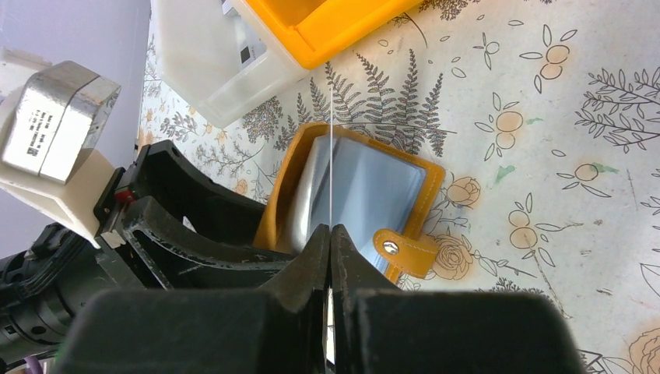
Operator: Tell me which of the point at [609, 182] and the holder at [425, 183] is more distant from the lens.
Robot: the holder at [425, 183]
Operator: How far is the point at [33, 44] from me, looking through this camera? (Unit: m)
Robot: about 0.482m
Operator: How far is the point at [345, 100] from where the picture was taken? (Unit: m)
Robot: about 0.249m
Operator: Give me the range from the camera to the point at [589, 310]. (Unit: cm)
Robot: about 15.4cm
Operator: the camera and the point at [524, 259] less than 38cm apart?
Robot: yes
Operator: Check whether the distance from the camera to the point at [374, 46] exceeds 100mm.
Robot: yes
